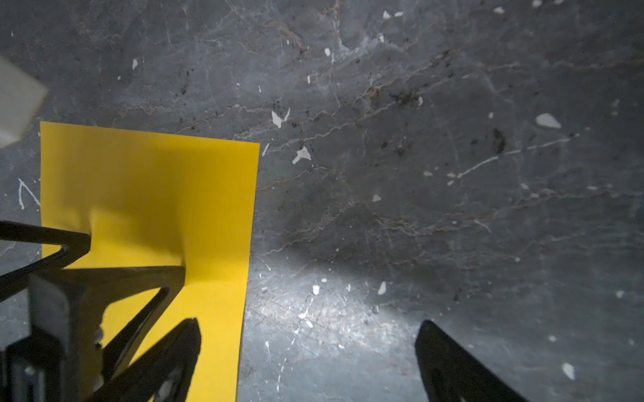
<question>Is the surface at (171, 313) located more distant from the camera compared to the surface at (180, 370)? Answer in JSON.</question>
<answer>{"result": true}</answer>
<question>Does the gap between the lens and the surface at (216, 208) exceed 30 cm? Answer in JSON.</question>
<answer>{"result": false}</answer>
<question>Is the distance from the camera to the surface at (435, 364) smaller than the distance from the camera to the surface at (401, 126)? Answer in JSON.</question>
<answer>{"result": true}</answer>
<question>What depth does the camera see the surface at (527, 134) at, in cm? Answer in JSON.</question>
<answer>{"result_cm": 9.9}</answer>
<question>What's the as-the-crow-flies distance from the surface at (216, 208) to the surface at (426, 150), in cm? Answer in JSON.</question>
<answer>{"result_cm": 12.4}</answer>
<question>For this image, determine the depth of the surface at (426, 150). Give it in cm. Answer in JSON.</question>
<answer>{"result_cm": 11.0}</answer>
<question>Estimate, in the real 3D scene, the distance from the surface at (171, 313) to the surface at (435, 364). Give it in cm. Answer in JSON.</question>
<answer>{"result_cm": 16.4}</answer>
